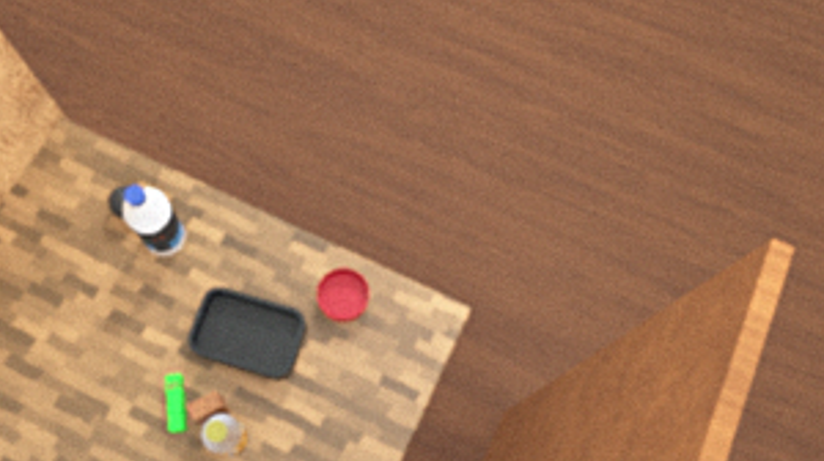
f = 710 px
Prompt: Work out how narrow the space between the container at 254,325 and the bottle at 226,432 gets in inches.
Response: 3.1

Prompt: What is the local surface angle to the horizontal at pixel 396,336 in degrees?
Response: 0

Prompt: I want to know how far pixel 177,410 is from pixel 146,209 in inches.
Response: 12.2

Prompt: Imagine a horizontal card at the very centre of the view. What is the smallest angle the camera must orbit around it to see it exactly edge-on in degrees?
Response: 68

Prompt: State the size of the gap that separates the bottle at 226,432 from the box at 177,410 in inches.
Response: 1.7

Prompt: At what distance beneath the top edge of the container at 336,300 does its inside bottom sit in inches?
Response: 1.0

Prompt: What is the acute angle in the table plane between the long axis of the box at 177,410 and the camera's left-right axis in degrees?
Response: 80

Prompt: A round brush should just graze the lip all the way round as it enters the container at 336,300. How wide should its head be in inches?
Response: 3.2

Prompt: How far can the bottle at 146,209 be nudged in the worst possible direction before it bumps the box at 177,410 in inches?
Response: 8.3

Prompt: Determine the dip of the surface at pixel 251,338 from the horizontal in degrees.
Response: 0

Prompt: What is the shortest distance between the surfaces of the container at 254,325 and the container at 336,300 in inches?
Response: 1.2

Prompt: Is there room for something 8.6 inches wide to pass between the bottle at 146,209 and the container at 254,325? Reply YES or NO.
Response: NO.

